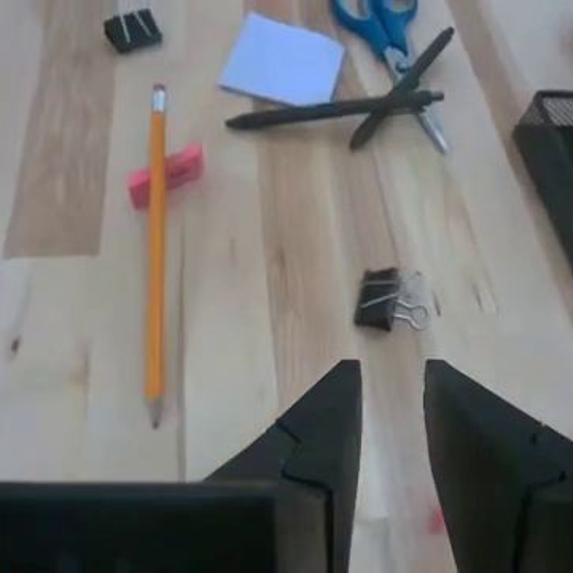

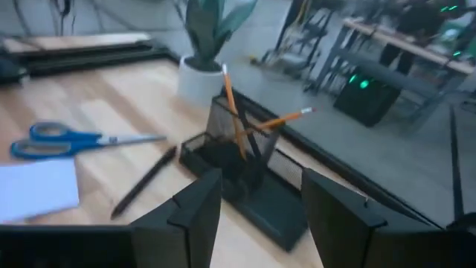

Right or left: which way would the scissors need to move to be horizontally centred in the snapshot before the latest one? Left.
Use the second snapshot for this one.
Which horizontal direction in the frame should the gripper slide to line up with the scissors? Left.
